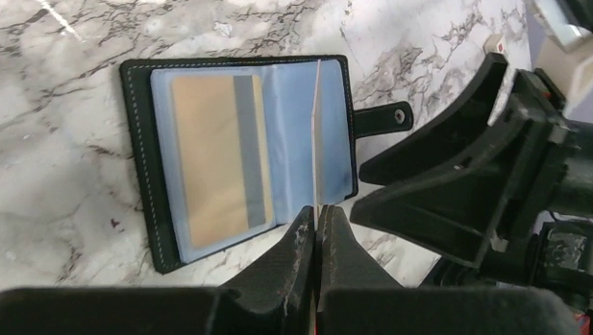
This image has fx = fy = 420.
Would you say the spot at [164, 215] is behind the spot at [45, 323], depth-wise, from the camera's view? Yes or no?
Yes.
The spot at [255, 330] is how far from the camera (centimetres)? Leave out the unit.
4.6
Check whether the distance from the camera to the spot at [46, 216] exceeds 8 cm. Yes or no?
Yes.
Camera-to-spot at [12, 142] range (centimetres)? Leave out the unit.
17.3
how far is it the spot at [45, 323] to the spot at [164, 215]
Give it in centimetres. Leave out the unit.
18.2
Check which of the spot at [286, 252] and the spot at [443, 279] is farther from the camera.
spot at [443, 279]
